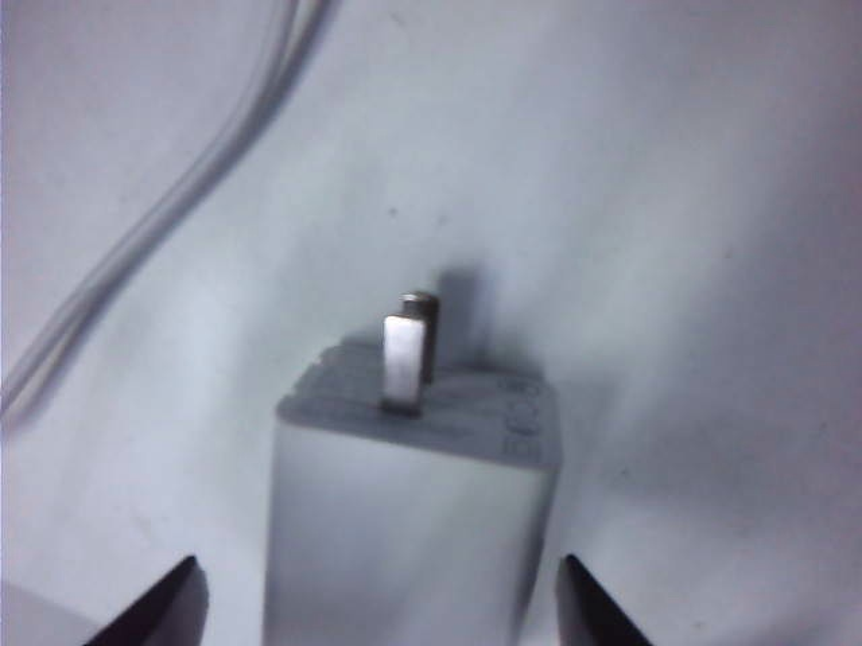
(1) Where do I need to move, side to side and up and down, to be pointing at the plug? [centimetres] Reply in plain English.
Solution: 0.6 centimeters right and 1.9 centimeters up in the end effector's frame.
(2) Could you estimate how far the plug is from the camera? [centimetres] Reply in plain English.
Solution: That's 8.5 centimeters.
